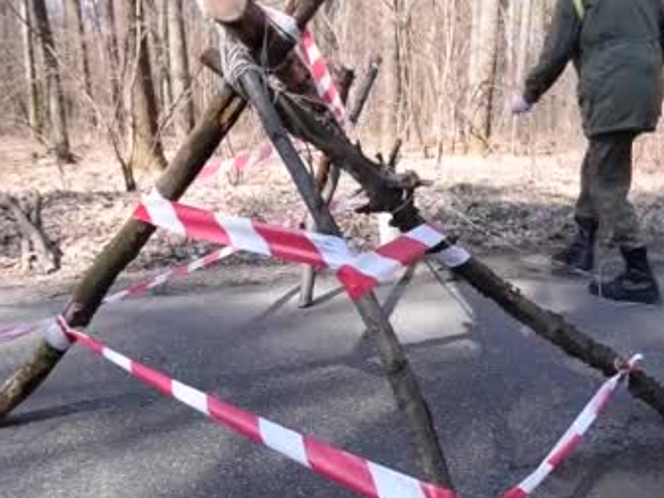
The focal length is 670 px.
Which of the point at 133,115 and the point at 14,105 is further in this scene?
the point at 14,105

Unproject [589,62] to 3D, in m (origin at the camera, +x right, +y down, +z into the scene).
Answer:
(1.66, -1.20, 4.14)

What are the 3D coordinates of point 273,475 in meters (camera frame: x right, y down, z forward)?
(-0.20, 0.81, 2.43)

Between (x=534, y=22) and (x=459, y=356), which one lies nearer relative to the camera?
(x=459, y=356)

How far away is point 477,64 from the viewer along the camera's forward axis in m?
10.8

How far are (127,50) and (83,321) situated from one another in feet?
19.8

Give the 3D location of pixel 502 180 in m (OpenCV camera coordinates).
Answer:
(2.13, -0.85, 8.14)

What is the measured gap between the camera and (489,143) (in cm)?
1133

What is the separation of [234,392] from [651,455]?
1.83 metres

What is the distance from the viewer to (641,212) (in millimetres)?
6696

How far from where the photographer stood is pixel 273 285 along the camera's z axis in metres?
4.93

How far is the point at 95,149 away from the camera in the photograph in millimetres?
11584

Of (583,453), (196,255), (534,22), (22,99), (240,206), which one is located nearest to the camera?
(583,453)

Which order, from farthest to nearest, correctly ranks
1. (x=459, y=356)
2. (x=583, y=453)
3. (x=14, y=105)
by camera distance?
(x=14, y=105), (x=459, y=356), (x=583, y=453)

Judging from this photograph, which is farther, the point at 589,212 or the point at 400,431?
the point at 589,212

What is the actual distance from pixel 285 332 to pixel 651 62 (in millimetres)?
2818

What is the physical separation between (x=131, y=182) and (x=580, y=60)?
18.2 ft

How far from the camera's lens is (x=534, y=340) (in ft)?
11.8

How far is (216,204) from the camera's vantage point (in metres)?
6.99

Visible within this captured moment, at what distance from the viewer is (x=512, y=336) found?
12.1 ft

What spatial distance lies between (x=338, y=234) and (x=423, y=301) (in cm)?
259

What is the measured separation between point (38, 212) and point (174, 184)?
406 centimetres

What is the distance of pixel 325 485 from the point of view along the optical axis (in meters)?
2.34
